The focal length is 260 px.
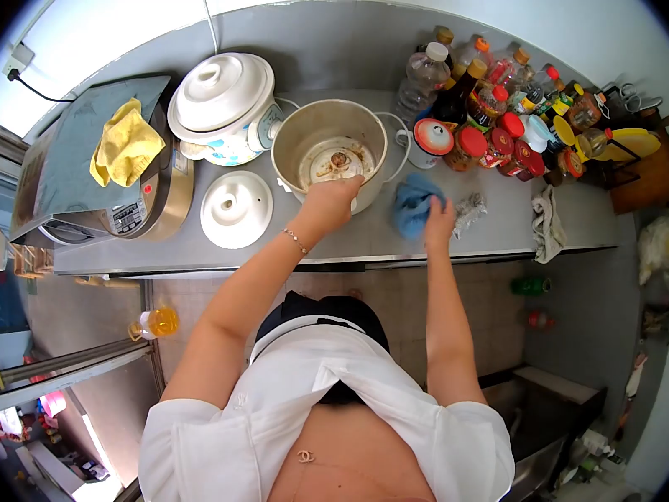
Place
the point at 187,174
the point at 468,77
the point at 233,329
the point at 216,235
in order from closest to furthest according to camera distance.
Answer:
the point at 233,329
the point at 468,77
the point at 187,174
the point at 216,235

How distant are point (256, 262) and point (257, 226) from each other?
233 mm

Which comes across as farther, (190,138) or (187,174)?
(187,174)

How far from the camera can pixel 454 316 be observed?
38.7 cm

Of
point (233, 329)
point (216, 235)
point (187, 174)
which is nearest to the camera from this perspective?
point (233, 329)

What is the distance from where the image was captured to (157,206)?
0.407 meters

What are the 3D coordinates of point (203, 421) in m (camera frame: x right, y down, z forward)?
(-0.111, 0.141, 0.160)

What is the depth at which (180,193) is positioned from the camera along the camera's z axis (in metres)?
0.473

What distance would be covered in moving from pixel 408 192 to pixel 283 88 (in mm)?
440

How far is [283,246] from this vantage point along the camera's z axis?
1.117 ft

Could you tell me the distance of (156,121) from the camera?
1.233 ft

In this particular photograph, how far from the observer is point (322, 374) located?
0.234 meters

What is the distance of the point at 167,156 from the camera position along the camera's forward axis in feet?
1.320

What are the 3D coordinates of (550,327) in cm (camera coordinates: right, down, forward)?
(131.8, 46.4, 111.0)

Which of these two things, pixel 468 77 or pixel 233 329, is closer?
pixel 233 329

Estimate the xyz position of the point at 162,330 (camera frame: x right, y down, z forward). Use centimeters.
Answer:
(-102.0, 46.2, 122.3)

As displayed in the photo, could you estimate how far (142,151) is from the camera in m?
0.349

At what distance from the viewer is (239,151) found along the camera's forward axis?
1.633 ft

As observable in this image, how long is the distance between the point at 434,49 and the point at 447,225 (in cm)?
33.5

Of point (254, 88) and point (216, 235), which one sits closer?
point (254, 88)

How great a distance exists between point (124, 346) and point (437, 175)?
1.697 meters

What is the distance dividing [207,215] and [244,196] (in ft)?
0.334

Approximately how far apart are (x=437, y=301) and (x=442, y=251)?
0.290 ft
